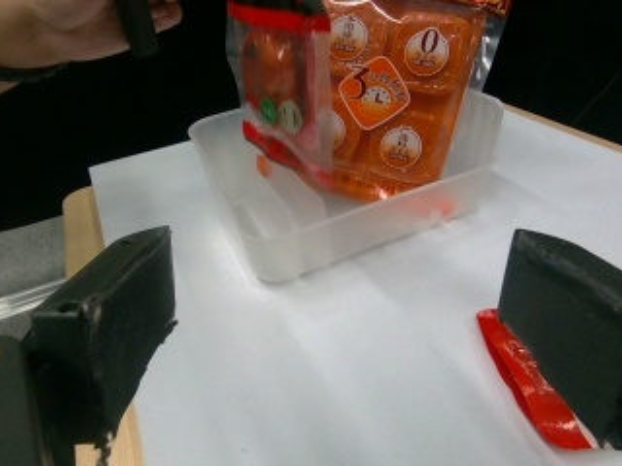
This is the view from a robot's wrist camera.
(1) Of the orange bag at (405, 82) and the bin at (292, 233), which one is farther from the camera?
Options: the bin | the orange bag
Solution: the orange bag
(2) Need to know if the packet at (282, 92) is further from the camera than the point at (53, 202).
Options: No | Yes
Solution: No
(3) I want to know how far the bin at (292, 233) is from the orange bag at (405, 82).
Options: 17.2 cm | 8.5 cm
Solution: 17.2 cm
(4) how far between the point at (105, 329) and the packet at (282, 92)
Options: 6.4 cm | 21.9 cm | 40.4 cm | 11.9 cm
Solution: 21.9 cm
(5) How far away does the point at (335, 389) sit from the point where this was shot?
Options: 12.4 cm | 8.7 cm | 17.8 cm | 25.3 cm
Solution: 25.3 cm
(6) What's the camera depth reading for the point at (144, 263)?
Options: 15.4 cm | 7.7 cm
Solution: 7.7 cm
